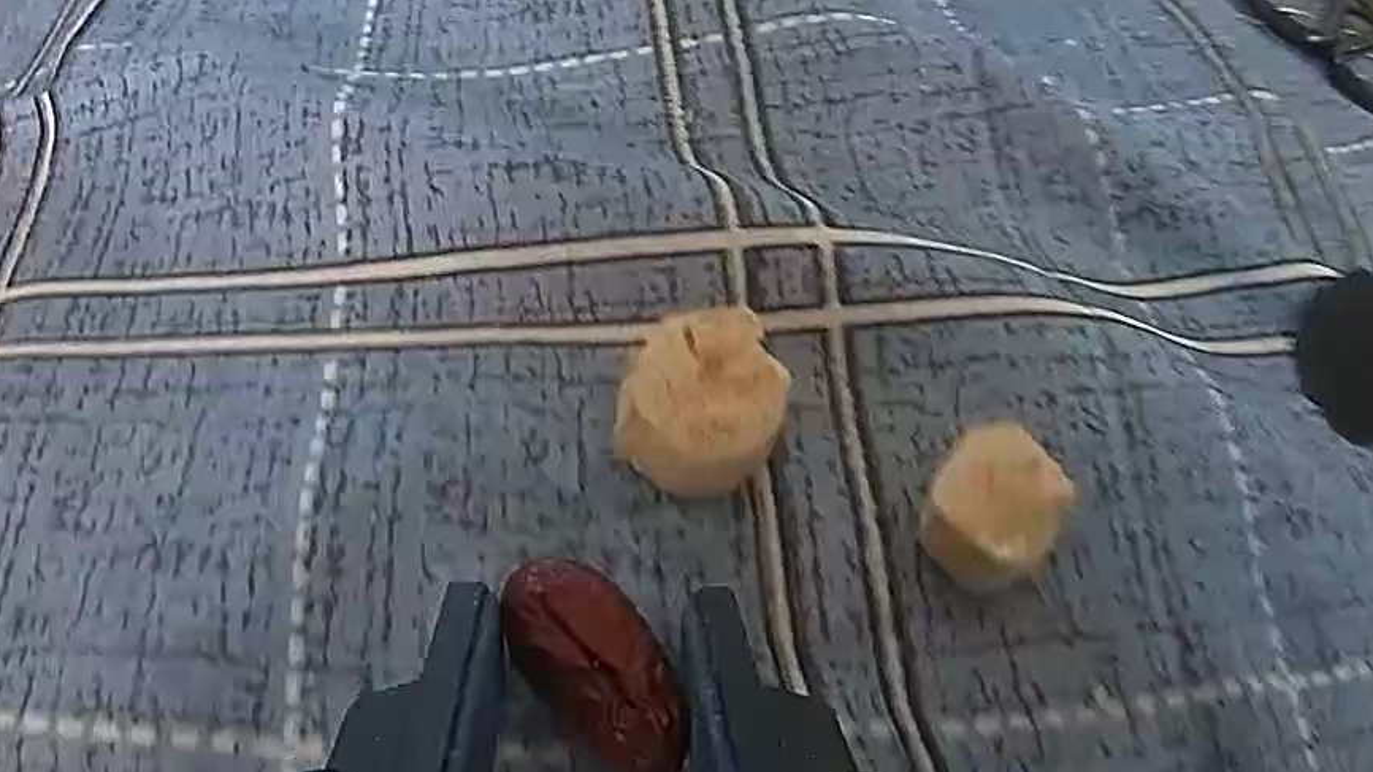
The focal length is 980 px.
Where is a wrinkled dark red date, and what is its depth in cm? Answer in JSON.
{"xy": [579, 644], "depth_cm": 11.6}
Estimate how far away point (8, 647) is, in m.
0.122
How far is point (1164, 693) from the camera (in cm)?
12.3
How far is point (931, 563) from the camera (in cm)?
13.8
